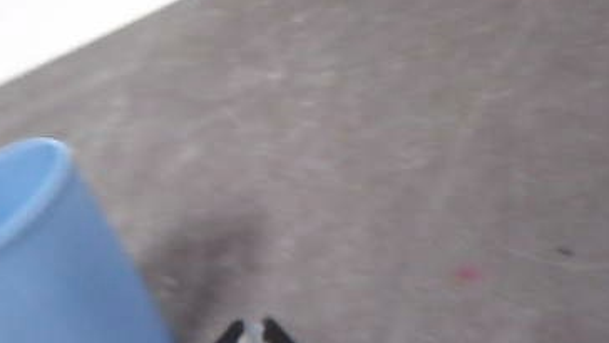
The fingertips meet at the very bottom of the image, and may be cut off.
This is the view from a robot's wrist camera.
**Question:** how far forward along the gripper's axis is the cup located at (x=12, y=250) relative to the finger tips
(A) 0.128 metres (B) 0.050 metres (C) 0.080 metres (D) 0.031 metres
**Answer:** A

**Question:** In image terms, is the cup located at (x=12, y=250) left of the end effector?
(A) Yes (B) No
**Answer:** A

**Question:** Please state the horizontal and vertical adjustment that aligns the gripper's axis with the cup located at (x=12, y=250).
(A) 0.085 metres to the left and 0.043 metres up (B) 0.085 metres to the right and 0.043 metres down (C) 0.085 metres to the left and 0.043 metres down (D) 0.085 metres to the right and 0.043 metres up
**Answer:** C

